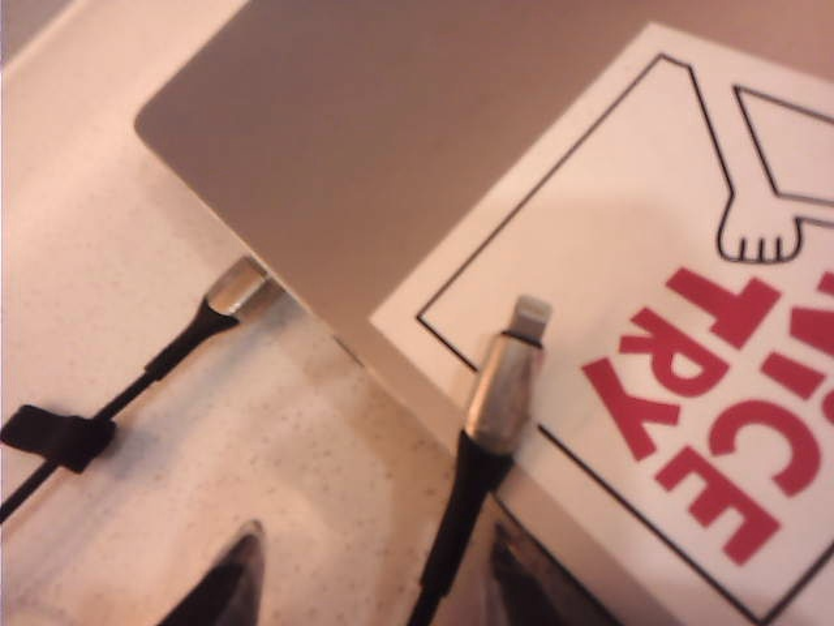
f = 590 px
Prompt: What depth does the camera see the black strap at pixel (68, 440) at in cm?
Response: Approximately 15.6 centimeters.

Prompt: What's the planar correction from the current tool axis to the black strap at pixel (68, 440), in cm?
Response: Left: 8.5 centimeters, down: 2.5 centimeters.

